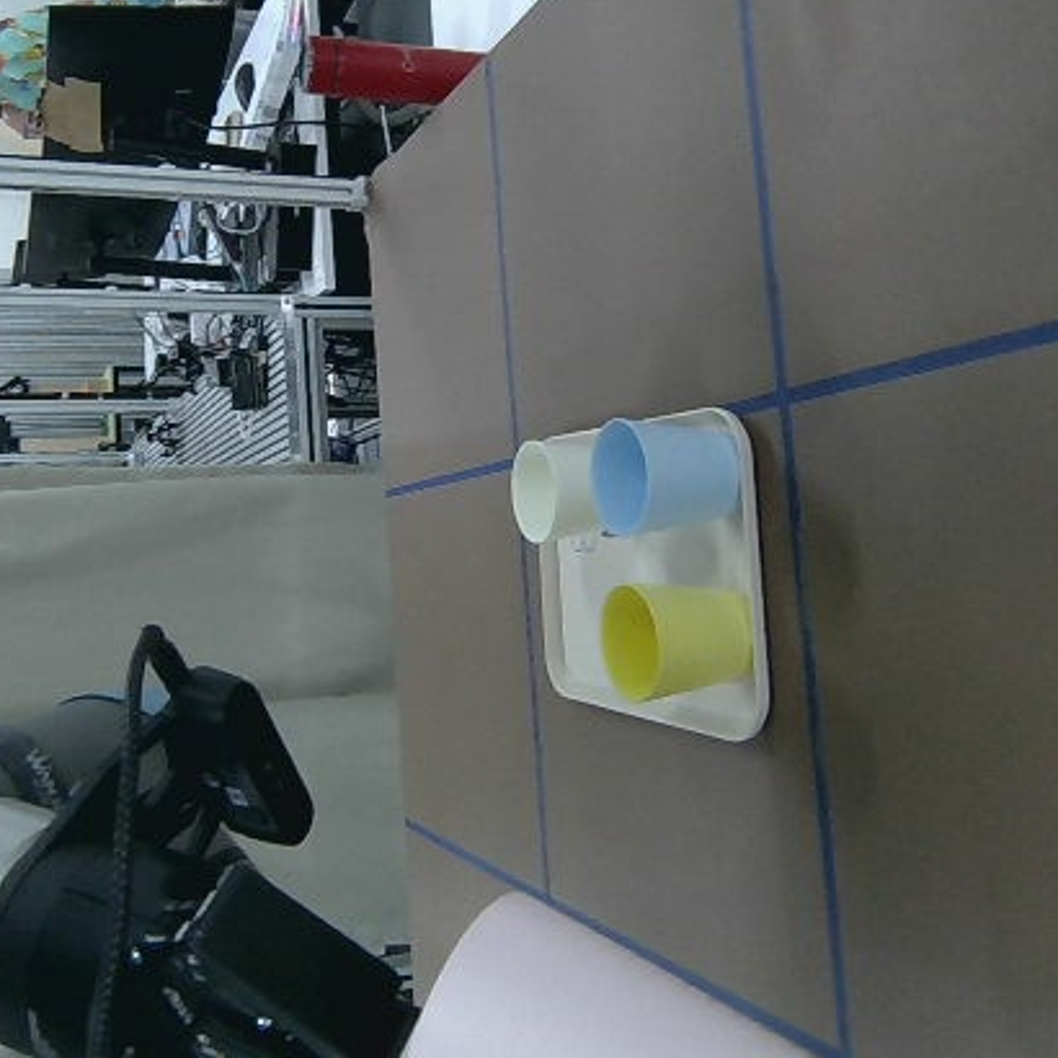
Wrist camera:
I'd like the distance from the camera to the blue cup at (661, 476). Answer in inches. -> About 28.9in.
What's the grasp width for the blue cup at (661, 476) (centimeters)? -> About 6.5cm.
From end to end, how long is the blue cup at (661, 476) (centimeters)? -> About 9.5cm.
